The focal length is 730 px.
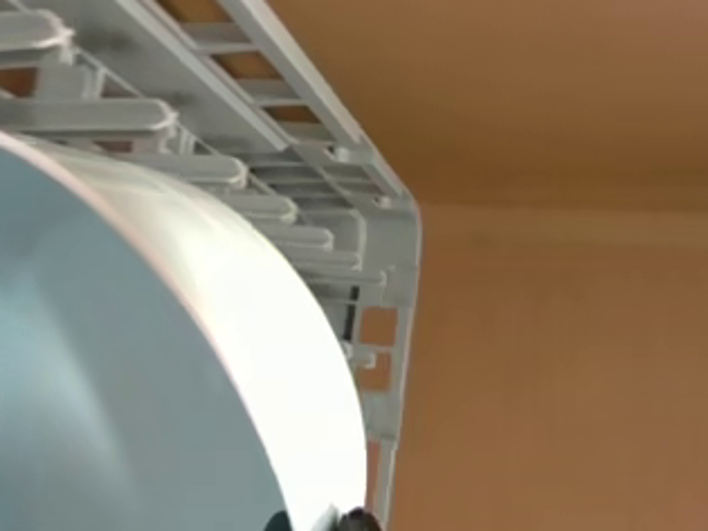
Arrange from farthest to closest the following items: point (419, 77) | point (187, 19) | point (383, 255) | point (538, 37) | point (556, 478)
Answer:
point (556, 478) > point (383, 255) > point (419, 77) > point (538, 37) > point (187, 19)

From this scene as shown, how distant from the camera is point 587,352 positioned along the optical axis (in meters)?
0.586

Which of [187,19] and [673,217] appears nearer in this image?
[187,19]

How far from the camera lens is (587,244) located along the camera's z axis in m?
0.605

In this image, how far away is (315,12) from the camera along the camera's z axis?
36.1 centimetres

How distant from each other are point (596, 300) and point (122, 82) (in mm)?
423

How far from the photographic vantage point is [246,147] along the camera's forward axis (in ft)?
1.259

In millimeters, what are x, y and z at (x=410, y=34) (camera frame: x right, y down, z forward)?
(28, -118, 378)

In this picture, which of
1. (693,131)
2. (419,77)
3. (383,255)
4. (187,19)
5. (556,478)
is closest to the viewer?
(187,19)

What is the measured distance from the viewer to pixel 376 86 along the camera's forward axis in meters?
0.432

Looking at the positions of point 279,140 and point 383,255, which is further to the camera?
point 383,255

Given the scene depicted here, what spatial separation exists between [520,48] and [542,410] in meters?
0.312

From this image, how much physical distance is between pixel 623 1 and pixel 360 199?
20.1 cm

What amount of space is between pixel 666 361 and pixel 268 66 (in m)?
0.406

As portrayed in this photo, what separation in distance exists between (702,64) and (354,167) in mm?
191

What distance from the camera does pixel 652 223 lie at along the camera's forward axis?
0.594 m

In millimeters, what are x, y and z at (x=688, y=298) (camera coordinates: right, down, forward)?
(258, 25, 575)

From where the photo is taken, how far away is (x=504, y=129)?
1.568 ft

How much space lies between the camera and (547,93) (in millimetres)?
426

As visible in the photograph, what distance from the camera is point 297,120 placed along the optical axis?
37.3 cm

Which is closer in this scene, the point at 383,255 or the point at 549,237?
the point at 383,255

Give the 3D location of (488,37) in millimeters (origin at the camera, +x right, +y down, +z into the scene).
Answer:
(68, -116, 376)

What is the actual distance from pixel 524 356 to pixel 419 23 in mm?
320
